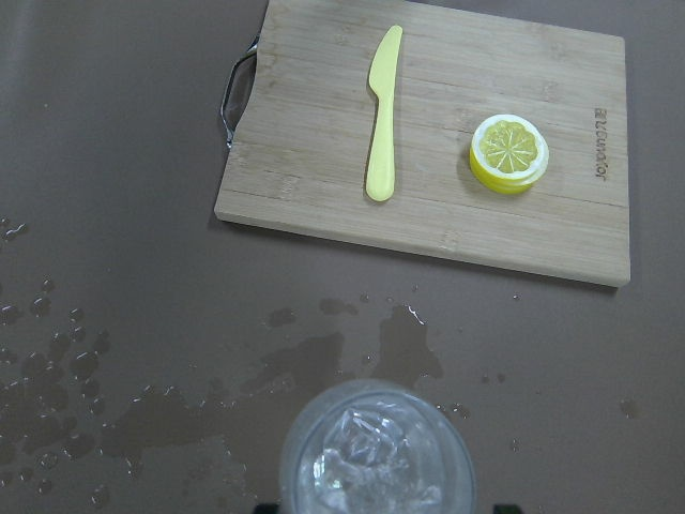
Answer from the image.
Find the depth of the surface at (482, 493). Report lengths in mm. The surface at (482, 493) has a depth from the camera of 347 mm.
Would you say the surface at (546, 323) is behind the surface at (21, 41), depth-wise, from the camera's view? no
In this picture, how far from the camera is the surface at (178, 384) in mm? From the lens, the surface at (178, 384) is about 361 mm away.
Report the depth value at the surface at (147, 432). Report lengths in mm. Looking through the camera, the surface at (147, 432) is about 350 mm away.
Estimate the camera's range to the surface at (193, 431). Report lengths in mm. The photo places the surface at (193, 431) at a depth of 351 mm.
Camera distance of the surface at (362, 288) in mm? Seen from the camera, the surface at (362, 288) lies at a depth of 389 mm.
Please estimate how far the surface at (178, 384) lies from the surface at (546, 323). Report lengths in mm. The estimated distance from the surface at (546, 323) to the surface at (178, 384) is 283 mm.
